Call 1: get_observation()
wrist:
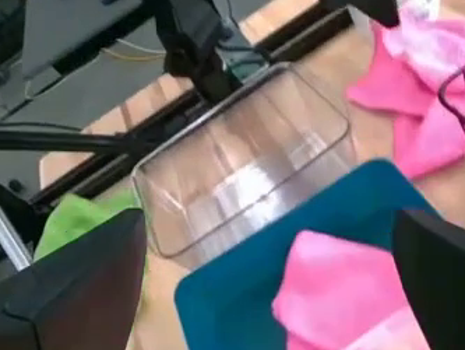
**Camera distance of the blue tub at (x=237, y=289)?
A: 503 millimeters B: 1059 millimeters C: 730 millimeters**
A

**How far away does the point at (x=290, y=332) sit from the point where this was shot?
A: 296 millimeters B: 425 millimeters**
B

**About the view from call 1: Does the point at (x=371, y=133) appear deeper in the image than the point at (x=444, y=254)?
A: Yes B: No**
A

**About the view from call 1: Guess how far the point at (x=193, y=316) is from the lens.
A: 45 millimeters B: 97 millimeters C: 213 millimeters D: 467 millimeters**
D

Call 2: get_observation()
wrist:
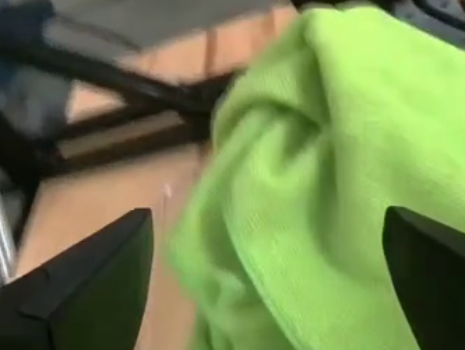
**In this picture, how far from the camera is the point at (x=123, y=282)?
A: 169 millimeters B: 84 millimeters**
B

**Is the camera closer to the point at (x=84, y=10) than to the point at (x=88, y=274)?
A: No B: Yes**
A

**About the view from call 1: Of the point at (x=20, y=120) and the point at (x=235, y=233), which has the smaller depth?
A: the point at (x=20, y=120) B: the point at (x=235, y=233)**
B

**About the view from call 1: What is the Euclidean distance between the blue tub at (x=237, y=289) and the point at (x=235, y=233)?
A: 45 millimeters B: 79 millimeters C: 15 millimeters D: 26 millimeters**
B

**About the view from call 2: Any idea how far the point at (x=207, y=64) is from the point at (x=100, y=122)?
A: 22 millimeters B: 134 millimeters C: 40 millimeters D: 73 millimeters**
B

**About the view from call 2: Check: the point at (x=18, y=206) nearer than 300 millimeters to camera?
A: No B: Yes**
A

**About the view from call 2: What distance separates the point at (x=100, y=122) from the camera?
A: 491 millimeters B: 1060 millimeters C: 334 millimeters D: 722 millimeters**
A

